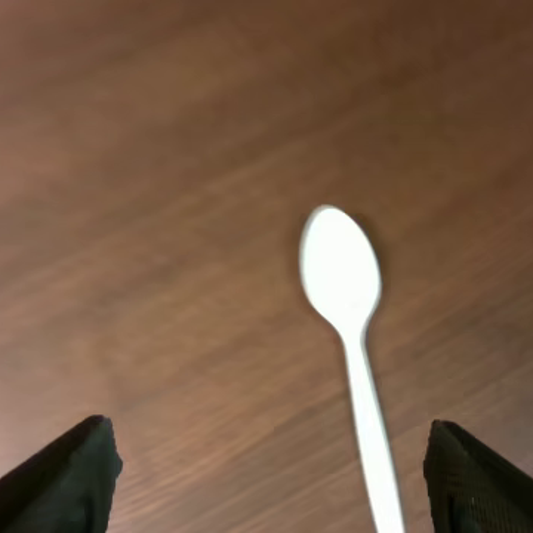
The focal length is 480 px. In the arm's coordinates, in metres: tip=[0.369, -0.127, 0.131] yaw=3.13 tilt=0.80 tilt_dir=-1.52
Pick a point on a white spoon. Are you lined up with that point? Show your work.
White spoon: at (338, 258)
Going straight down, the gripper lands at: (287, 446)
Offset right in the picture ≈ 0.027 m
Offset up in the picture ≈ 0.093 m
Picture right, in the arm's axes = (cos(yaw), sin(yaw)) = (cos(3.13), sin(3.13)) = (-1.000, 0.012)
Picture up, in the arm's axes = (-sin(yaw), cos(yaw)) = (-0.012, -1.000)
Move = offset right × picture right + offset up × picture up = 0.027 × (-1.000, 0.012) + 0.093 × (-0.012, -1.000) = (-0.028, -0.093) m
Target = tip + move = (0.369, -0.127) + (-0.028, -0.093) = (0.341, -0.220) m
Distance to move = √((-0.028)² + (-0.093)²) = 0.097 m
Lined up (within 0.02 m)? 0.097 ≥ 0.02, so no
